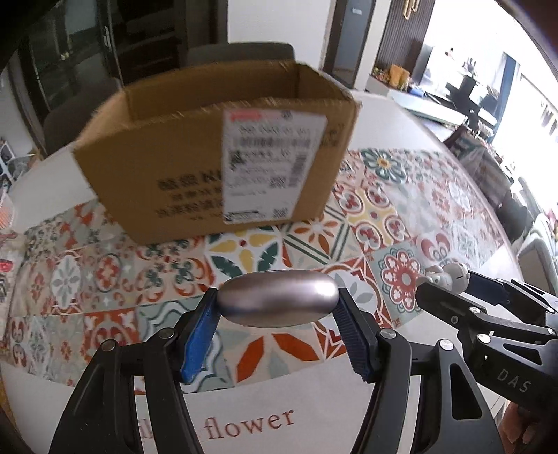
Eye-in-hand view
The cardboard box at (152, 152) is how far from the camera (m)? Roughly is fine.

Around 0.13 metres

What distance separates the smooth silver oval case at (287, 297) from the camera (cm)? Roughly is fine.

Around 10 centimetres

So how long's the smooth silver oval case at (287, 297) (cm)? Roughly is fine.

Around 6 centimetres

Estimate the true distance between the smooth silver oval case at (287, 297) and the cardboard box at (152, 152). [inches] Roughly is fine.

Around 5 inches

